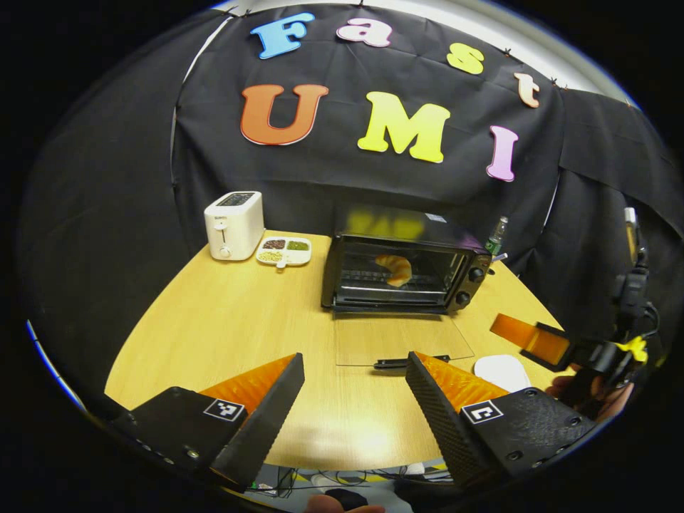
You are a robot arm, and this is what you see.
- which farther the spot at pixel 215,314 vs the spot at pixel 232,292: The spot at pixel 232,292
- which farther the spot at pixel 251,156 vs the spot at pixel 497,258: The spot at pixel 251,156
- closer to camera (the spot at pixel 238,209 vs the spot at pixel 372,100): The spot at pixel 238,209
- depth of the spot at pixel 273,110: 61.6 centimeters
